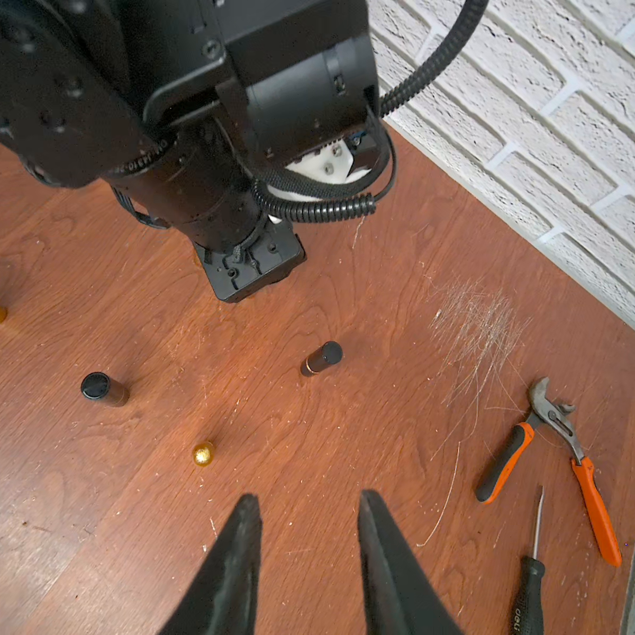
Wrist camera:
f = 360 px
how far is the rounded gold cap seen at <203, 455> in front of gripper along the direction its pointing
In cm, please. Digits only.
14.0

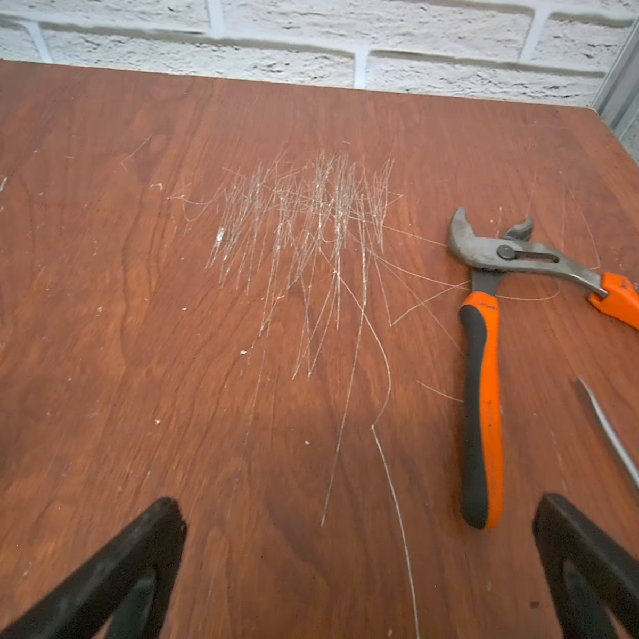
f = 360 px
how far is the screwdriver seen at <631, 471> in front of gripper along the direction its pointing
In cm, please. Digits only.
5.1

